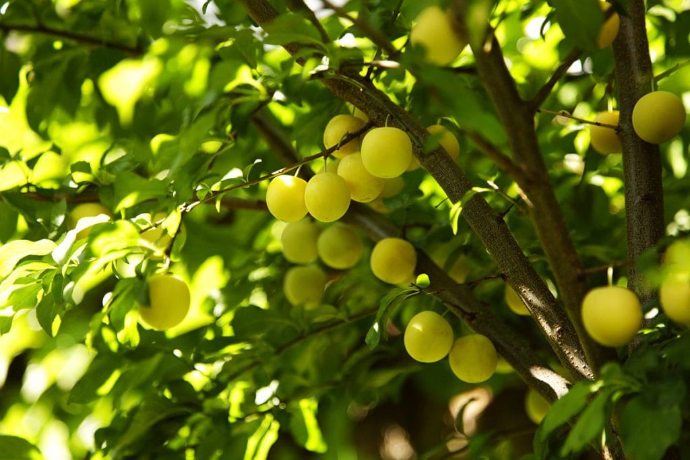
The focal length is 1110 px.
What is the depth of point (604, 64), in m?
0.713
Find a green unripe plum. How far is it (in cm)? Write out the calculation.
Position in the image: (611, 315)
Endpoints: (590, 290), (632, 339)
Apparent size = √((632 − 590)² + (339 − 290)²) = 65 px
Physical size ≈ 2.9 cm
Distance from the camera = focal length × physical size ÷ apparent size = 1110 × 2.9 ÷ 65 = 49.5 cm
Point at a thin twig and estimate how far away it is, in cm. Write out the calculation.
Position in the image: (576, 118)
Endpoints: (537, 109), (617, 128)
Apparent size = √((617 − 537)² + (128 − 109)²) = 82 px
Physical size ≈ 4.4 cm
Distance from the camera = focal length × physical size ÷ apparent size = 1110 × 4.4 ÷ 82 = 59.6 cm
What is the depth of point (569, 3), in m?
0.498
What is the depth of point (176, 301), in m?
0.613
